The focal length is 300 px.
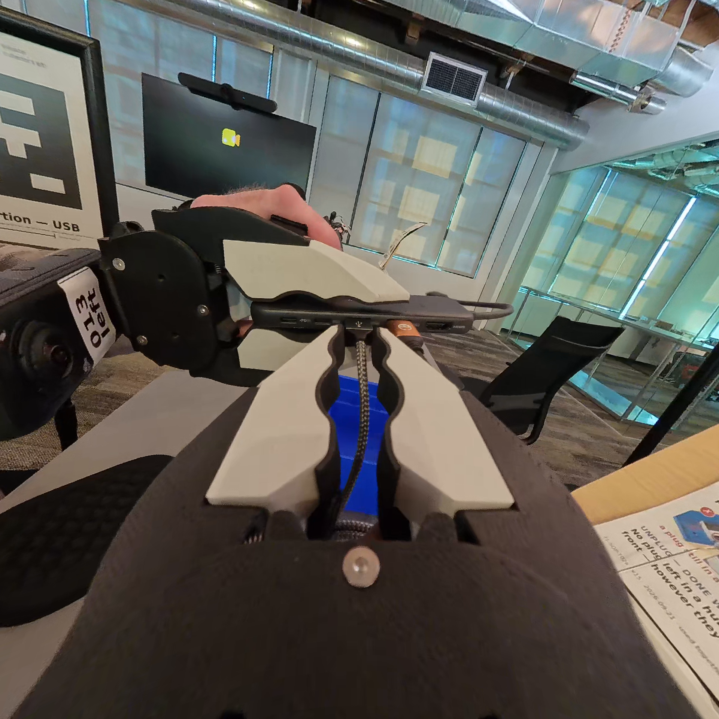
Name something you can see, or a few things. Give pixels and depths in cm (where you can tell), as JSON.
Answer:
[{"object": "level hub", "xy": [361, 311], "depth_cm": 15.6}, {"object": "cable", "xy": [363, 391]}]

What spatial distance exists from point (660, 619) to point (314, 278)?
0.952 feet

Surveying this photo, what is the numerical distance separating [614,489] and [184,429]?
0.541 meters

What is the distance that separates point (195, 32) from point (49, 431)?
4920 millimetres

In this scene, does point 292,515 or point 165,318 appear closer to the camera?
point 292,515

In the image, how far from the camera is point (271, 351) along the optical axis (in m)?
0.164

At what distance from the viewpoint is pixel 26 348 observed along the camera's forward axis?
0.096m

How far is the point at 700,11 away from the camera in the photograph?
250.5 centimetres

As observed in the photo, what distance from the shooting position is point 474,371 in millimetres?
3240

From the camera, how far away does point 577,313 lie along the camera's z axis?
15.142 ft

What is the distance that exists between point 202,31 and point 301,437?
5.676 metres

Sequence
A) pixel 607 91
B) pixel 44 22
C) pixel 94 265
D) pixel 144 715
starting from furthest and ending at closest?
1. pixel 607 91
2. pixel 44 22
3. pixel 94 265
4. pixel 144 715

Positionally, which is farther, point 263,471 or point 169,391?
point 169,391

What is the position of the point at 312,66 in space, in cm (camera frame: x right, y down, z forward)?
(-58.9, -365.0, 375.3)

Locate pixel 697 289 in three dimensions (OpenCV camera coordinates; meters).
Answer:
(5.528, -1.148, 4.934)

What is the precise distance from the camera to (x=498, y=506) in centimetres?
6.3

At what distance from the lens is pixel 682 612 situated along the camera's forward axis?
0.606 feet

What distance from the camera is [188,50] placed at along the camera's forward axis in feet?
12.148
